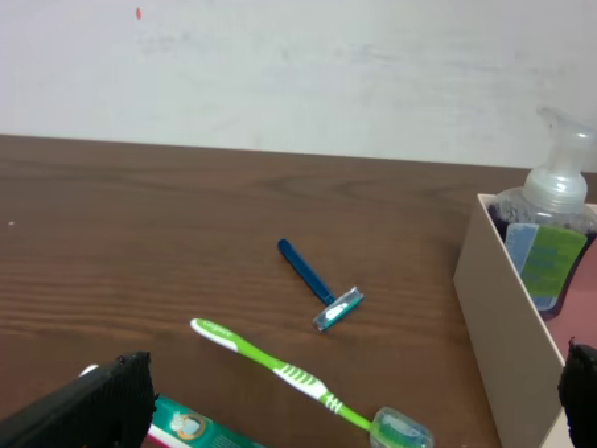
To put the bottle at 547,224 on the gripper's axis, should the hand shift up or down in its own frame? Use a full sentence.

In the gripper frame, pointing straight at the bottle at 547,224 requires the gripper to move down.

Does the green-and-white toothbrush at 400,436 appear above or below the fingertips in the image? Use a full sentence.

The green-and-white toothbrush at 400,436 appears below the fingertips in the image.

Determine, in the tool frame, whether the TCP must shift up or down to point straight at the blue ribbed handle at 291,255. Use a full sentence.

In the gripper frame, pointing straight at the blue ribbed handle at 291,255 requires the gripper to move down.

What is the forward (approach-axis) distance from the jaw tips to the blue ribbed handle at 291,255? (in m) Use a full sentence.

To be level with the blue ribbed handle at 291,255, the gripper must still advance 0.265 meters.

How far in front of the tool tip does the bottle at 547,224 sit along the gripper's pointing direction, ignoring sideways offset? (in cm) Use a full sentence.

The bottle at 547,224 lies ahead of the gripper tips, along the gripper axis, by 20.2 centimeters.

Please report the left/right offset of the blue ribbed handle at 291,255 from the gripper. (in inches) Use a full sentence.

The left-right offset of the blue ribbed handle at 291,255 with respect to the end effector is 2.1 inches left.

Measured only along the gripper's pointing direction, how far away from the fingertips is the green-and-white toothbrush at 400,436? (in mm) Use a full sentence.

In the gripper's forward direction, the gap from the tips to the green-and-white toothbrush at 400,436 measures 91 millimeters.

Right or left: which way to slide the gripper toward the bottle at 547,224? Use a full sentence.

The side of the gripper that the bottle at 547,224 is on is the right.

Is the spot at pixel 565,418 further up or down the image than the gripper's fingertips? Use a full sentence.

The spot at pixel 565,418 is further down in the image.

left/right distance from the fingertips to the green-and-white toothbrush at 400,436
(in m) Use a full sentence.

For the fingers to line up with the green-and-white toothbrush at 400,436, the hand should shift 0.029 meters right.

